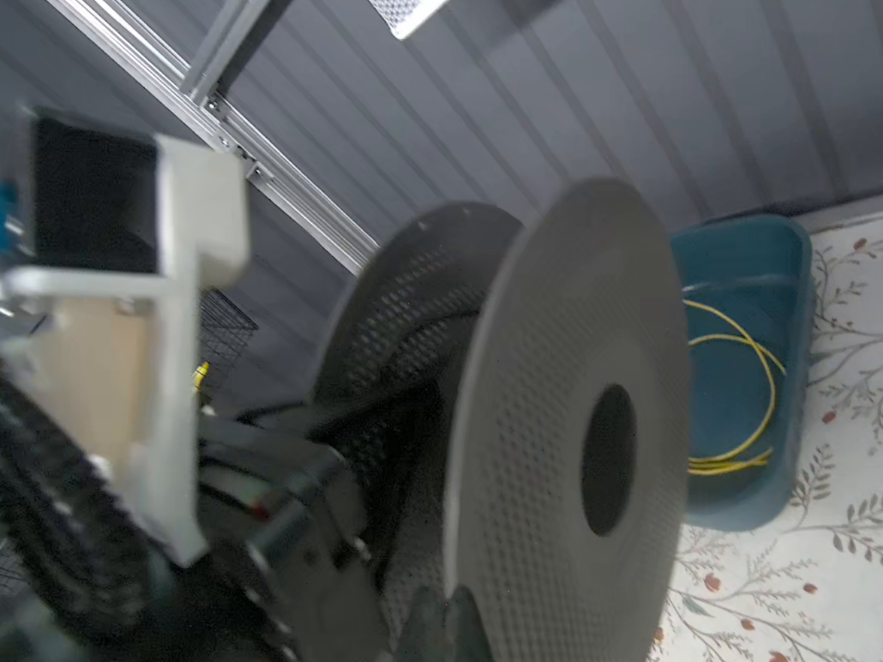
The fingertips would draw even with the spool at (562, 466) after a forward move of 6.5 centimeters.
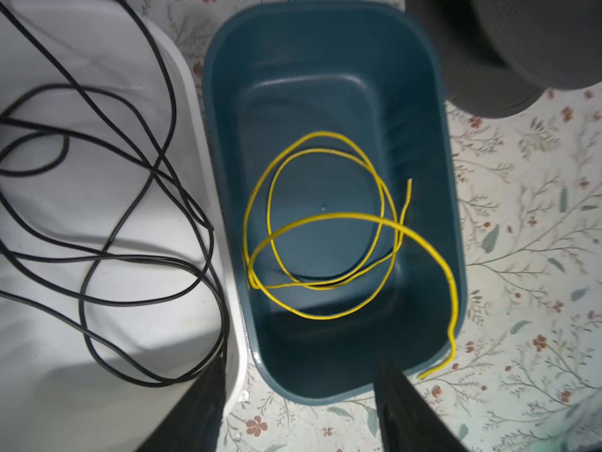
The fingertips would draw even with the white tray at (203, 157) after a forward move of 9.4 centimeters.
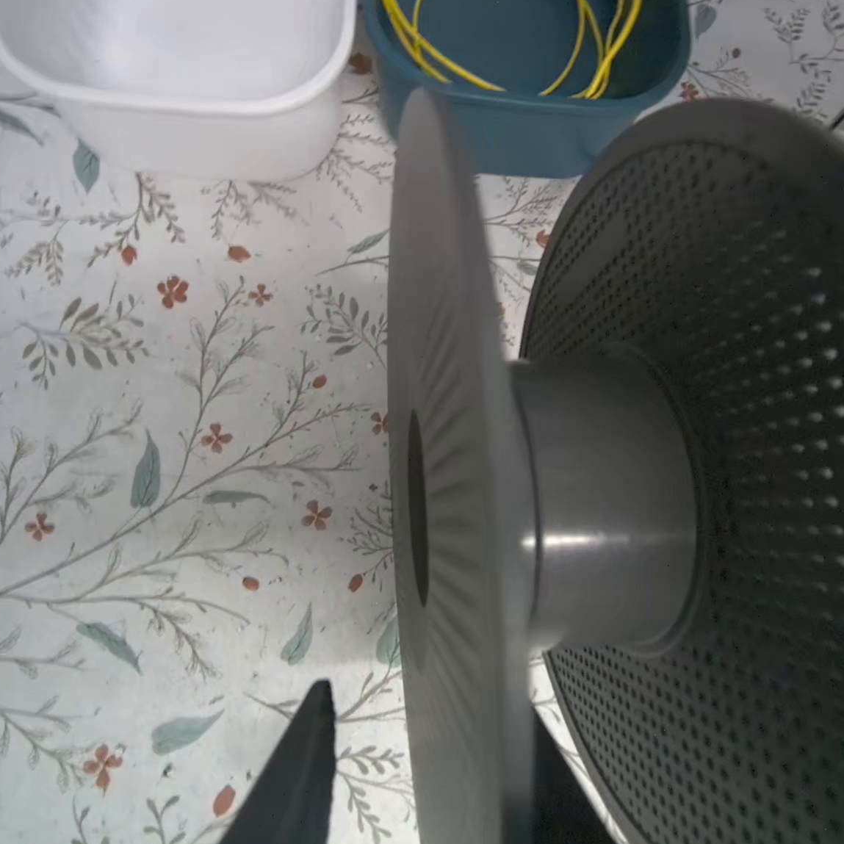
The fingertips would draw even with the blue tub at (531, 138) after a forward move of 22.8 centimeters.
